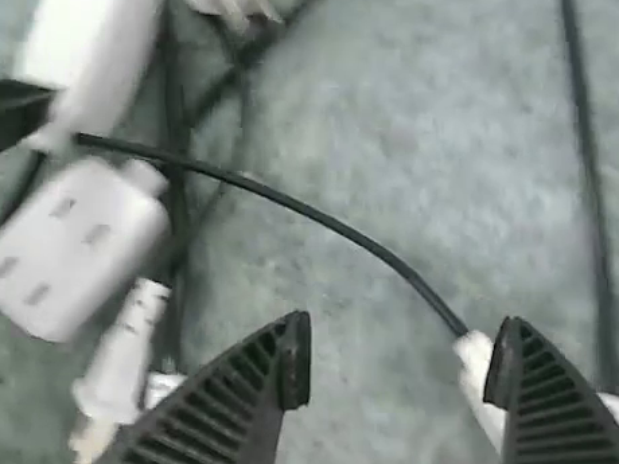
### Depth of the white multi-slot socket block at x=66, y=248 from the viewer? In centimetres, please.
about 17.4 cm

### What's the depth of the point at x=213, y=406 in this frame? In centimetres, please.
about 9.9 cm

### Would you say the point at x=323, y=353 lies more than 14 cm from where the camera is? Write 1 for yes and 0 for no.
1

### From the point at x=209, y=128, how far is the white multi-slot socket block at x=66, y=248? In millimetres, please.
about 56 mm

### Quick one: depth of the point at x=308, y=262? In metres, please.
about 0.189 m

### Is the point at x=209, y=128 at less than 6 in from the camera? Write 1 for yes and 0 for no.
0

